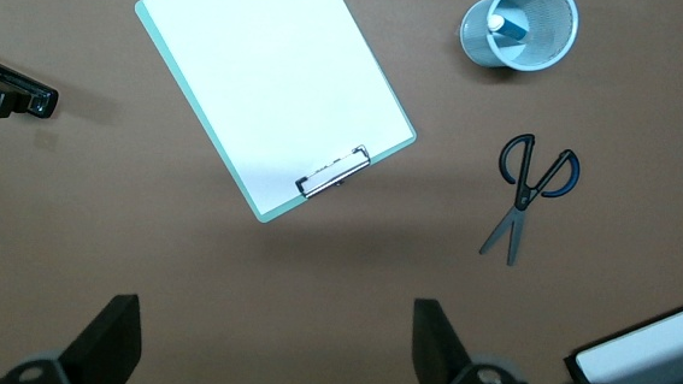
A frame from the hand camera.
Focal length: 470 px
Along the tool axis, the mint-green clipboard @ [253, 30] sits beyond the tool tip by 41.0 centimetres.
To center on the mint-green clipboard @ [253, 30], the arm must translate left.
